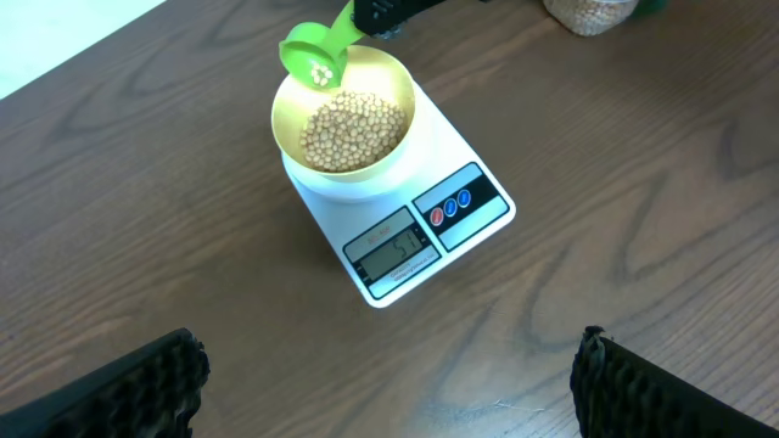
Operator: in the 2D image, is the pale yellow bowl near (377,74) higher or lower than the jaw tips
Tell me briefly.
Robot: The pale yellow bowl near (377,74) is higher in the 2D image.
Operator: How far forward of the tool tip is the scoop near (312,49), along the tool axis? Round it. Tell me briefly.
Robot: Approximately 8 in.
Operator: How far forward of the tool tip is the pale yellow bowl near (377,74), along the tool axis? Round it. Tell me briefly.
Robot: Approximately 12 in.
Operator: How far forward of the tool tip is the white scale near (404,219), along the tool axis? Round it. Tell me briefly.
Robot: Approximately 9 in.
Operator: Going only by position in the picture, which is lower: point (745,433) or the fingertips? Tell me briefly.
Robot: Point (745,433) is lower in the picture.
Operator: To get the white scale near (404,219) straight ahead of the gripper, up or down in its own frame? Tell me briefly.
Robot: It's down in the gripper's frame.
